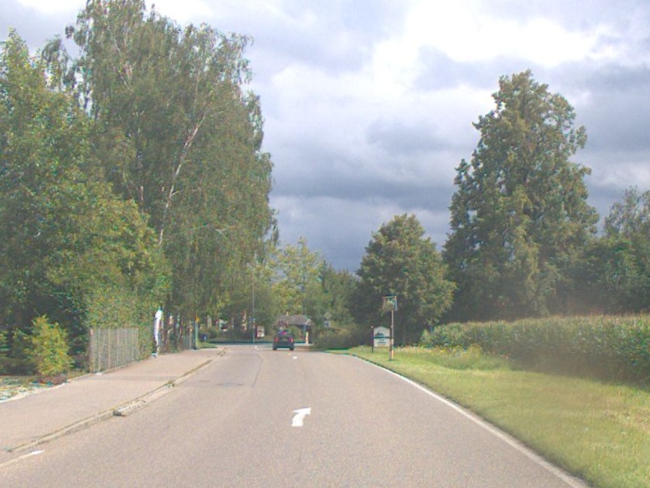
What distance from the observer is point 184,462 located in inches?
638

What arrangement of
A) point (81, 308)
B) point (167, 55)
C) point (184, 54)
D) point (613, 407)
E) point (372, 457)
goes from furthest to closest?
point (167, 55)
point (184, 54)
point (81, 308)
point (613, 407)
point (372, 457)

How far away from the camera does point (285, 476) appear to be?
48.0ft

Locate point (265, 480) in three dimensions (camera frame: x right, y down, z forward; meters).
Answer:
(-0.63, 2.36, 14.07)

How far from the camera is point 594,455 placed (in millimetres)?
15548

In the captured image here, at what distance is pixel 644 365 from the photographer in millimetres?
39018

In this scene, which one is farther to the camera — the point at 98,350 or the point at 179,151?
the point at 179,151

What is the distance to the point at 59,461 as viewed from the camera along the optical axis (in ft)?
53.9

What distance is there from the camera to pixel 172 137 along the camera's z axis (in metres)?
68.0

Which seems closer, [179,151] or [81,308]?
[81,308]

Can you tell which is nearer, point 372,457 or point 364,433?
point 372,457

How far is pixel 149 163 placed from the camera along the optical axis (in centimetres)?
6640

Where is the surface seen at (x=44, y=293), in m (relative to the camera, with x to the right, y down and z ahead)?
(-7.94, 1.35, 39.03)

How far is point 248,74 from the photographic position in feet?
222

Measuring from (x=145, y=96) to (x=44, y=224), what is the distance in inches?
1034

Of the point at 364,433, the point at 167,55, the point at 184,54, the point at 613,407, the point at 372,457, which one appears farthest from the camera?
the point at 167,55

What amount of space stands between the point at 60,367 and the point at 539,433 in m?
19.3

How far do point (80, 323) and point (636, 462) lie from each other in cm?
2603

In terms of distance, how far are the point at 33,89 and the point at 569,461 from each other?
2954 centimetres

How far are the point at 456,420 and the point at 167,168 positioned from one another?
44746 mm

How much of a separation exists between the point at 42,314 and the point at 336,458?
1041 inches

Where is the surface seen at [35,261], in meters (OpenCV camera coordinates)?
(-8.87, 0.53, 42.26)

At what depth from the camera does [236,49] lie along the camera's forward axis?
67901 mm
